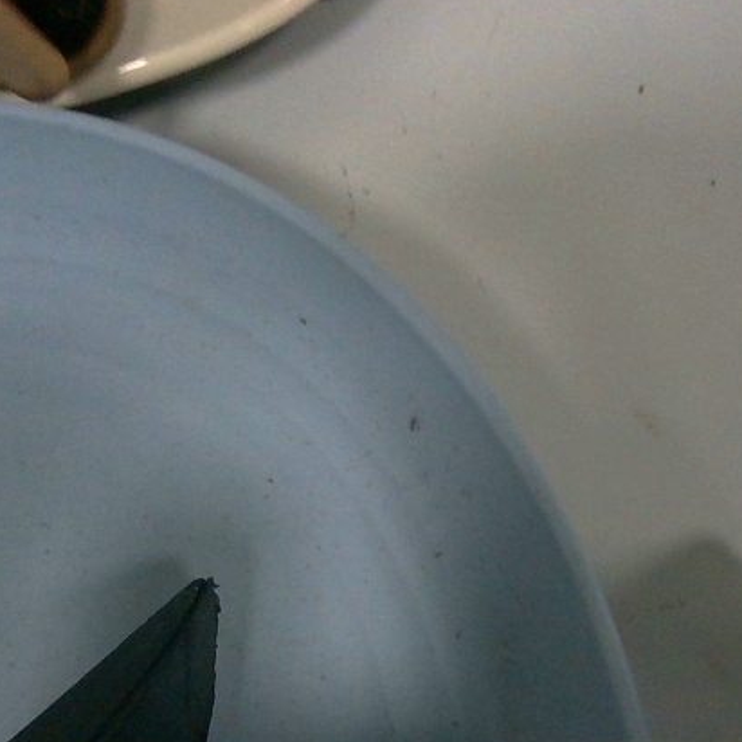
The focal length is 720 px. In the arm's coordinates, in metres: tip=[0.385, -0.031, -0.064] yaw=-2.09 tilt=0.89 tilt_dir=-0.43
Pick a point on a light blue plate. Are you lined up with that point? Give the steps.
Light blue plate: at (130, 382)
Where the gripper would land, going straight down: (478, 583)
Error right in the picture ≈ -0.059 m
Error up in the picture ≈ 0.034 m
Picture right, in the arm's axes = (cos(yaw), sin(yaw)) = (cos(-2.09), sin(-2.09)) = (-0.496, -0.868)
Picture up, in the arm's axes = (-sin(yaw), cos(yaw)) = (0.868, -0.496)
Move = error right × picture right + error up × picture up = -0.059 × (-0.496, -0.868) + 0.034 × (0.868, -0.496) = (0.059, 0.034) m
Target = tip + move = (0.385, -0.031) + (0.059, 0.034) = (0.444, 0.003) m
Length of the move = √(0.059² + 0.034²) = 0.068 m
Lined up (within 0.02 m)? 0.068 ≥ 0.02, so no
